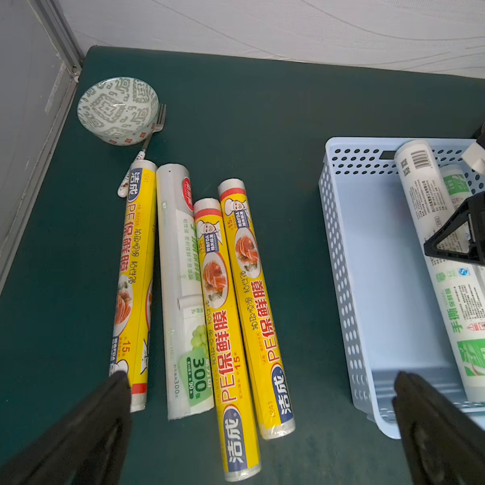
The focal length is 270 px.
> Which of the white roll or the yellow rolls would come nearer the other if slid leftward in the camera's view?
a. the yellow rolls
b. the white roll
b
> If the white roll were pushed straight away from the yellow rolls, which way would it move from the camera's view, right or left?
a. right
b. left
a
